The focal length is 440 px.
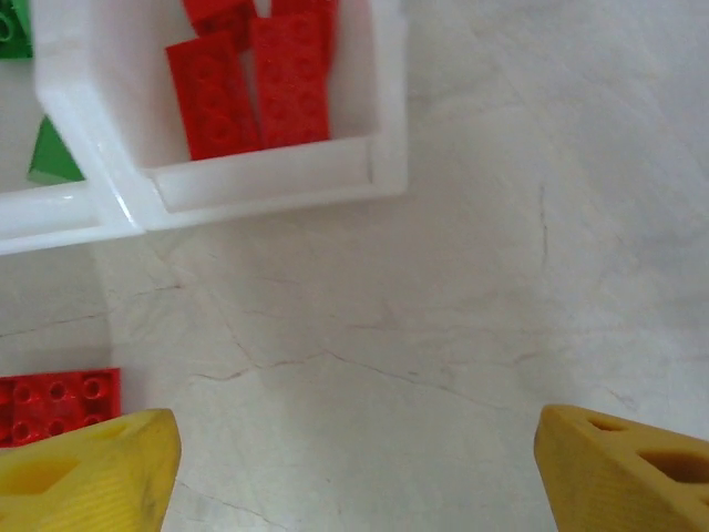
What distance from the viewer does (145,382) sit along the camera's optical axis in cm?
21.5

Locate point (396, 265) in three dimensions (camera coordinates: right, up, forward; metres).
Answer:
(0.023, 0.001, 0.216)

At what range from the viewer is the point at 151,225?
0.632 feet

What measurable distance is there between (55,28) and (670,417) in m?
0.30

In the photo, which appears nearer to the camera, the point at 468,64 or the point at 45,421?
the point at 45,421

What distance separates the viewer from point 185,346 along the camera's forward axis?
0.22 metres

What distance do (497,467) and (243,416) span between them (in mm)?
122

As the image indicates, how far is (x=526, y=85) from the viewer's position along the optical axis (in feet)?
0.74

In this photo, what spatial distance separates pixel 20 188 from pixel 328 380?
192 mm

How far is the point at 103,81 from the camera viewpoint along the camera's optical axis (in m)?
0.16

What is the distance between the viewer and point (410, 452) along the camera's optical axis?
0.20m

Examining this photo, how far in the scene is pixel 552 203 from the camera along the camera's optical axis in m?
0.22

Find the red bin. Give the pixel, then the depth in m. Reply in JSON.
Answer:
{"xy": [267, 183], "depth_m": 0.185}

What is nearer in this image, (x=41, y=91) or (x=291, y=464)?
(x=41, y=91)

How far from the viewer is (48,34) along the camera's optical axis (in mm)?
154

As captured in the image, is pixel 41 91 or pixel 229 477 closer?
pixel 41 91

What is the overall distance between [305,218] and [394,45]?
0.314ft

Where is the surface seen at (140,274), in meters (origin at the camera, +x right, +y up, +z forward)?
(-0.108, -0.003, 0.223)
